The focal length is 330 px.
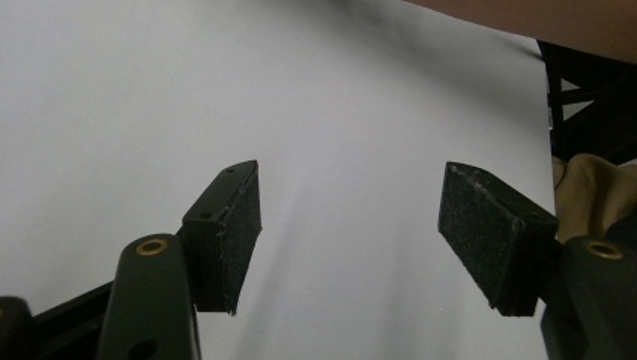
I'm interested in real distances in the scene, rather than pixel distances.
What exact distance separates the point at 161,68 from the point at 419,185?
18.4 centimetres

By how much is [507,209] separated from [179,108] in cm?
18.4

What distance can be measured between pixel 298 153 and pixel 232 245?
131mm

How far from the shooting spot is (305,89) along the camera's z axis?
23.0 cm

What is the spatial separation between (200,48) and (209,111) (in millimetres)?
53

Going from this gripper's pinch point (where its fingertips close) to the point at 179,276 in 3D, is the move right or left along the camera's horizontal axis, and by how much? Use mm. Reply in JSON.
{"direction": "left", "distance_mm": 37}

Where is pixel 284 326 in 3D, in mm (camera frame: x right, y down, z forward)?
(-16, 72, 158)

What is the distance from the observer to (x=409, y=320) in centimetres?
17.4

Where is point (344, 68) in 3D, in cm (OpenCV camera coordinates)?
(2.1, -8.5, 24.9)

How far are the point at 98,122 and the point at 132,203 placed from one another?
0.06 metres

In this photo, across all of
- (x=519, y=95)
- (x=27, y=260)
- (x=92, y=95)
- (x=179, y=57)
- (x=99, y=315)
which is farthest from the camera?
(x=519, y=95)

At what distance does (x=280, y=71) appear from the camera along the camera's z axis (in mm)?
232

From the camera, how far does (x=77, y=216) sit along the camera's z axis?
0.515 feet

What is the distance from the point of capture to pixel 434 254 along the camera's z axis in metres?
0.20

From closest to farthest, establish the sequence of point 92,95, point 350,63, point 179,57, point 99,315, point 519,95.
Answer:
point 99,315 → point 92,95 → point 179,57 → point 350,63 → point 519,95

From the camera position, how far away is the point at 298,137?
21.0 cm

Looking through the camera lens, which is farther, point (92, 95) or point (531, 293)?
point (92, 95)

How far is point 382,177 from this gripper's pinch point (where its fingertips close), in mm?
104

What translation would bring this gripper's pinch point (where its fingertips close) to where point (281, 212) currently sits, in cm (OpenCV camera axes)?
(-3.1, 1.2, 7.2)

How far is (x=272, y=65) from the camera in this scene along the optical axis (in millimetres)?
232

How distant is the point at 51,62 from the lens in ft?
0.63

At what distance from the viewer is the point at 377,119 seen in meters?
0.23

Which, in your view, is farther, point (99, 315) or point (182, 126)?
point (182, 126)

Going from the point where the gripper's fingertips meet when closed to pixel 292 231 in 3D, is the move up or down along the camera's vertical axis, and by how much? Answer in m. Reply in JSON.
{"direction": "down", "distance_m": 0.022}

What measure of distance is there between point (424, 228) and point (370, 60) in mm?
140

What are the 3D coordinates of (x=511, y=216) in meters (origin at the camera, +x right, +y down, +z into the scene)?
(0.044, 0.009, 0.073)

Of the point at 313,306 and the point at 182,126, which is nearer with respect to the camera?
the point at 313,306
